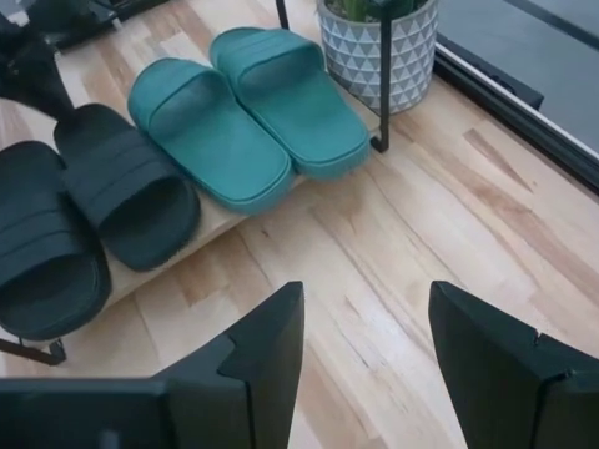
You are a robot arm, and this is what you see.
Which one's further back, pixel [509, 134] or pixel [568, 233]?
In this photo, of pixel [509, 134] and pixel [568, 233], the more distant one is pixel [509, 134].

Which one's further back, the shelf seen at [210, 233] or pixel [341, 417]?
In this photo, of the shelf seen at [210, 233] and pixel [341, 417], the more distant one is the shelf seen at [210, 233].

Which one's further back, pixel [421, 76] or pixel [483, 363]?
In this photo, of pixel [421, 76] and pixel [483, 363], the more distant one is pixel [421, 76].

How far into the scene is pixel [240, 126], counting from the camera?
The distance from the camera to pixel [240, 126] is 421 millimeters.

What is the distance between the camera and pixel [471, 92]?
The camera depth at pixel [471, 92] is 483 millimeters.

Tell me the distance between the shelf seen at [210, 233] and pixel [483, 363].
The estimated distance from pixel [483, 363] to the shelf seen at [210, 233] is 339 millimeters.

